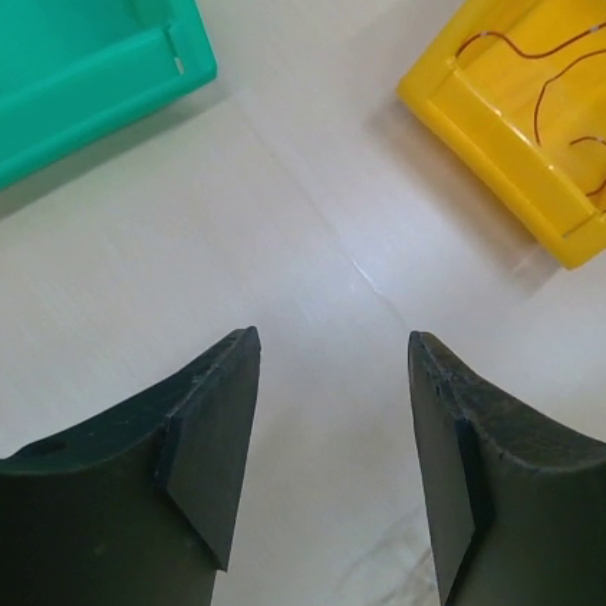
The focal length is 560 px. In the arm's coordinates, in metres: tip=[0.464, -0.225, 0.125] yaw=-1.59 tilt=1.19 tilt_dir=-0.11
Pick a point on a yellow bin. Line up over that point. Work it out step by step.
Yellow bin: pixel (603, 66)
Where the gripper would land: (293, 382)
Offset right in the image ≈ 0.174 m
Offset up in the image ≈ 0.181 m
Image right, in the arm's axes = (cos(yaw), sin(yaw)) = (cos(-1.59), sin(-1.59)) = (-0.019, -1.000)
Image up, in the arm's axes = (-sin(yaw), cos(yaw)) = (1.000, -0.019)
Move = offset right * image right + offset up * image up = 0.174 * (-0.019, -1.000) + 0.181 * (1.000, -0.019) = (0.178, -0.177) m
Target = tip + move = (0.464, -0.225) + (0.178, -0.177) = (0.642, -0.402) m
Distance to move = sqrt(0.178^2 + (-0.177)^2) = 0.251 m
Lined up before the move (within 0.02 m)? 0.251 >= 0.02, so no
